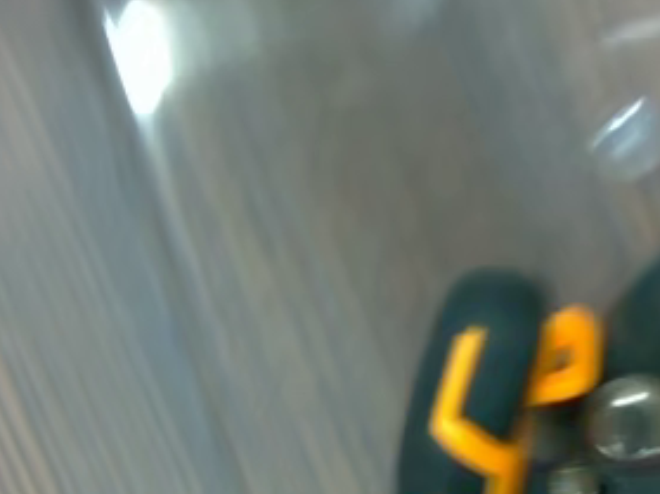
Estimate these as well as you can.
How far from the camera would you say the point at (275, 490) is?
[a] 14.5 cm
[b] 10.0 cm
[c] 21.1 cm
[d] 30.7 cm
[a]
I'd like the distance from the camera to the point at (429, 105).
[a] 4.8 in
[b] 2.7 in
[a]
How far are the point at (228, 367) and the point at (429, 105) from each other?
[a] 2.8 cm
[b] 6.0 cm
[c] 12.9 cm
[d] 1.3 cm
[b]
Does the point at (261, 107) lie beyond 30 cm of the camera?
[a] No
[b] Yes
[a]
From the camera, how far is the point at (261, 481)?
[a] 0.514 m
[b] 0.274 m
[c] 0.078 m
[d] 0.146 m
[d]
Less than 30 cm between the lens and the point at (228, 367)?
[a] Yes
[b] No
[a]
